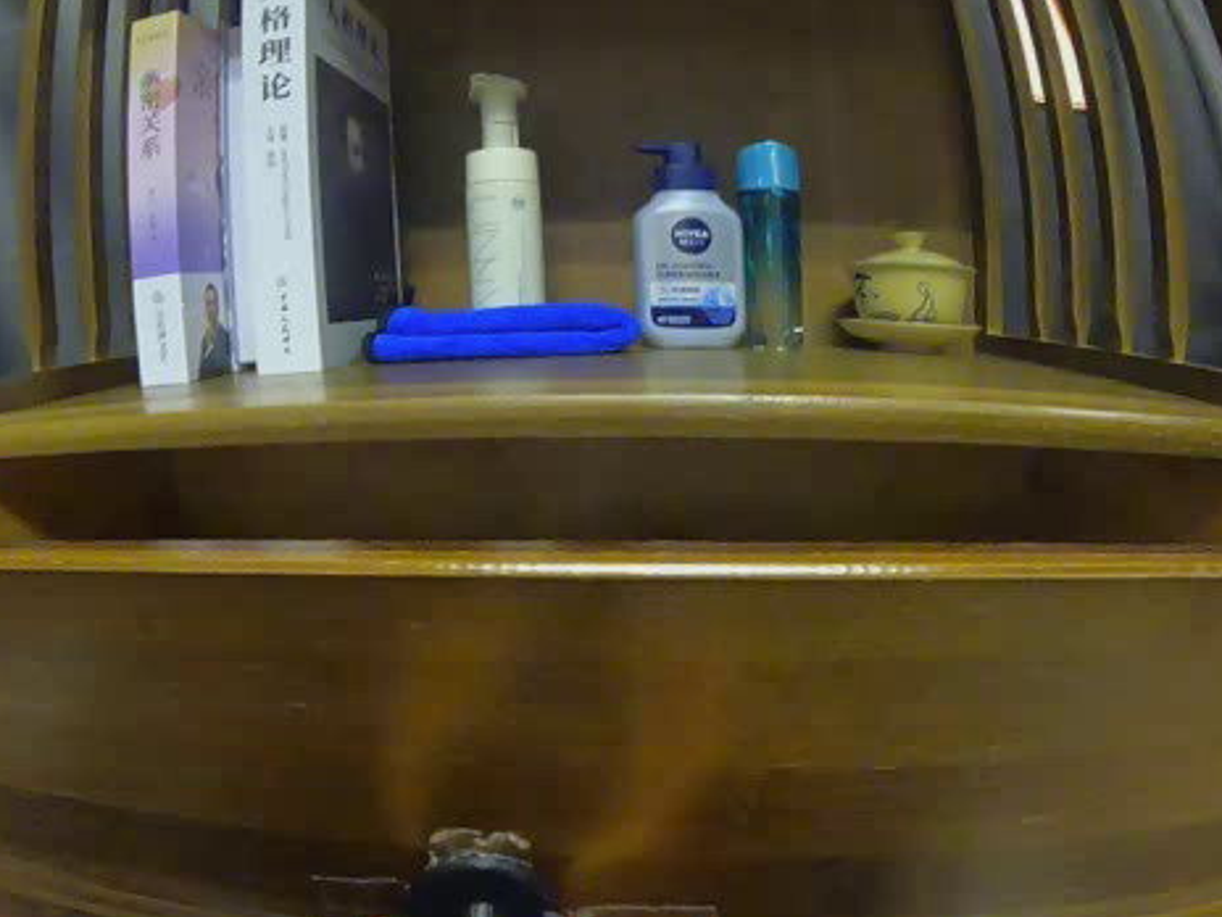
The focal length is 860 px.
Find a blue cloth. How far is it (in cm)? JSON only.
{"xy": [572, 328], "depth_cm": 41.8}
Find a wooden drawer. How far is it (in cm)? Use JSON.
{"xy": [994, 736], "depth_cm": 11.8}
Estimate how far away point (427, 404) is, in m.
0.257
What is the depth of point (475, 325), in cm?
41.8
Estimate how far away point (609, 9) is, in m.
0.469
